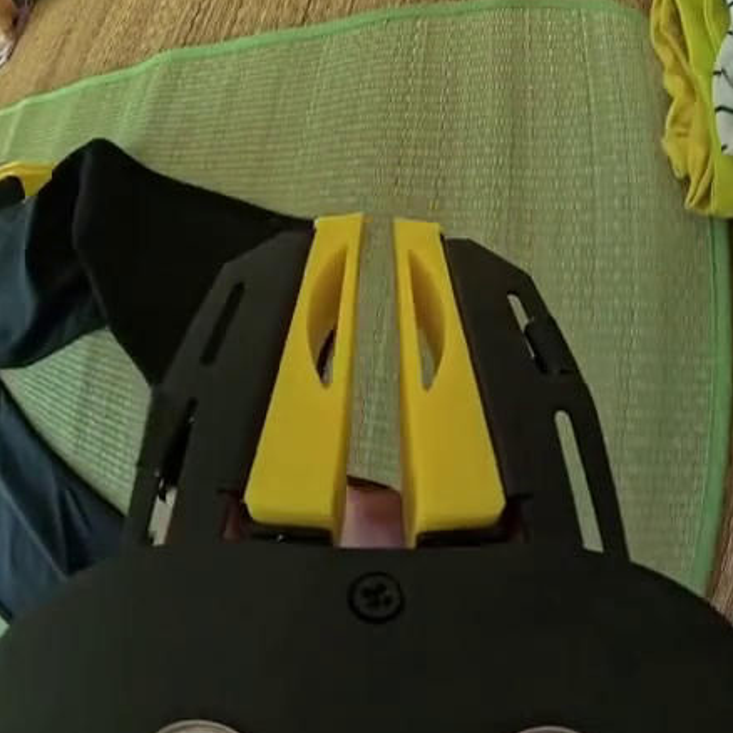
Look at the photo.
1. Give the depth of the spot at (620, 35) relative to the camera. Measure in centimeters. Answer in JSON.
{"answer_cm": 20.7}
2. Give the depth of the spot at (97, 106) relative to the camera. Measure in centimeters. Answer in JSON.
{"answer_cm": 39.5}
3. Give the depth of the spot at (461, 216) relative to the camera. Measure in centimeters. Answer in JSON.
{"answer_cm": 24.6}
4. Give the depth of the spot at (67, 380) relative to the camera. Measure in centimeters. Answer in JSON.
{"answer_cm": 36.0}
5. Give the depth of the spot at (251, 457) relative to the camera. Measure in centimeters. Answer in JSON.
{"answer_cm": 7.1}
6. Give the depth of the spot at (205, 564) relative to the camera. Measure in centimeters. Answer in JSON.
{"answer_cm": 5.6}
